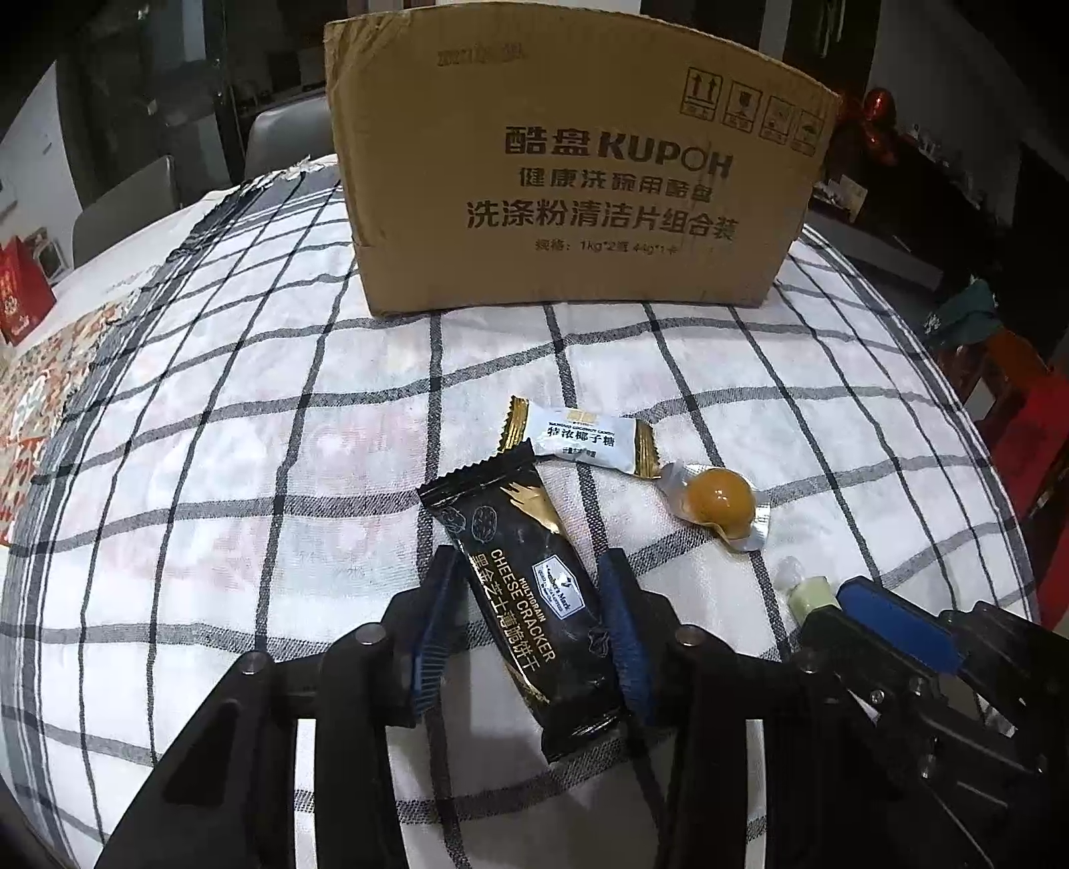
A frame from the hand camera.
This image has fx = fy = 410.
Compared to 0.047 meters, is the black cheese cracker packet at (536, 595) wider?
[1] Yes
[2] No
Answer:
[2]
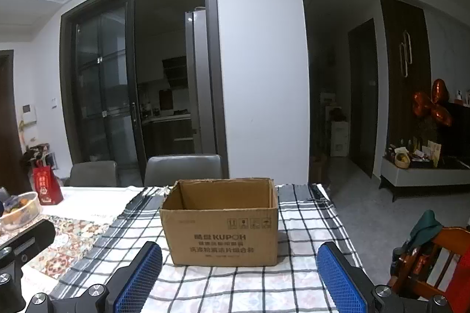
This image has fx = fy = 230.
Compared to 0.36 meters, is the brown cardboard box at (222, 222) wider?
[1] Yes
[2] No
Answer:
[2]
